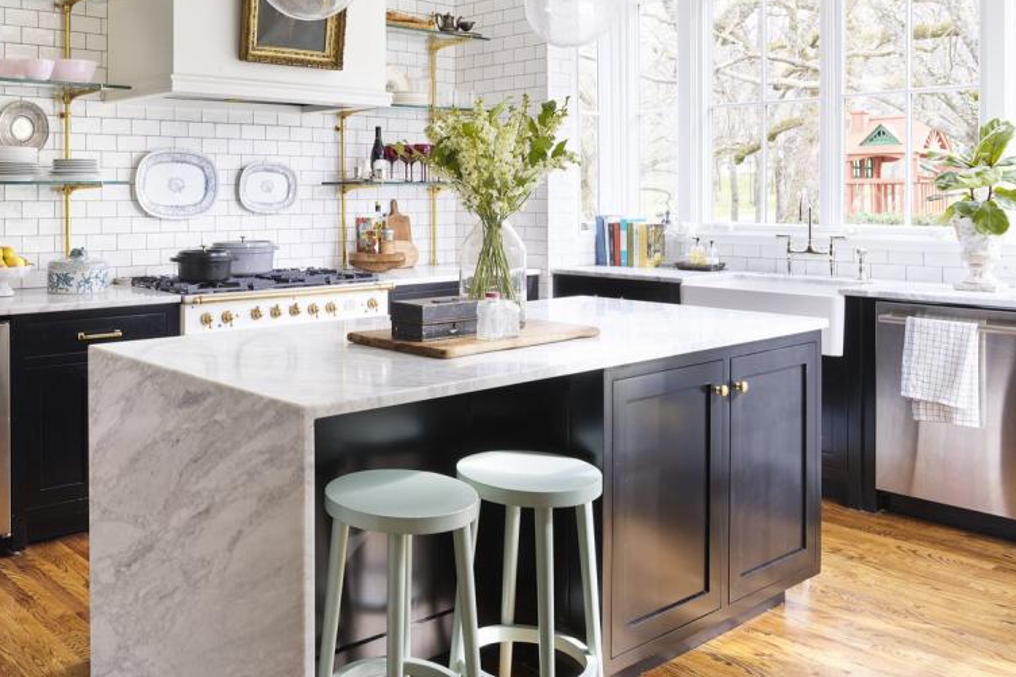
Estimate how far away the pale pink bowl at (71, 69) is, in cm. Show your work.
Edges: (52, 69), (95, 72)
Actual span ~ 19.7 cm
Span in the image = sqrt((95 - 52)**2 + (72 - 69)**2) = 43 px
Focal length ~ 1040 px
Distance from the camera = focal length * actual span / span in the image = 1040 * 19.7 / 43 = 476.5 cm
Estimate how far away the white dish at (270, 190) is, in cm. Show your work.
Edges: (235, 187), (298, 187)
Actual span ~ 34.6 cm
Span in the image = 298 - 235 = 63 px
Distance from the camera = focal length * actual span / span in the image = 1040 * 34.6 / 63 = 571.2 cm
